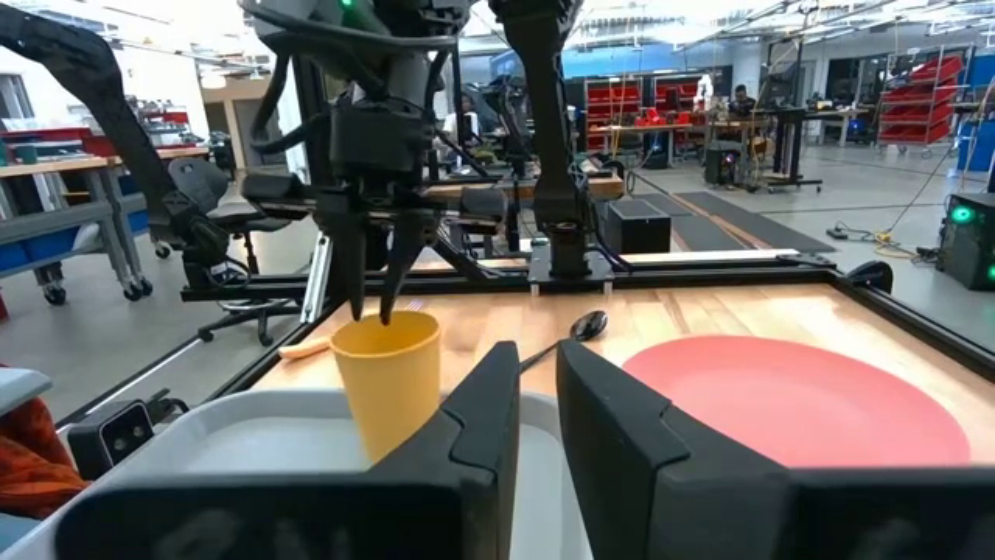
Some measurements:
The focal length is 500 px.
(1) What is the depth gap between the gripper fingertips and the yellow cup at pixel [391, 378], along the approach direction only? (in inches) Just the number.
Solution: 8.1
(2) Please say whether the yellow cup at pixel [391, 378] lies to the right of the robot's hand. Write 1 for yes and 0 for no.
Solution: 0
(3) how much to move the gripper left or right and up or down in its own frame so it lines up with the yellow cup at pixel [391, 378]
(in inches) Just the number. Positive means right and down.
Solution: [-3.3, 5.2]
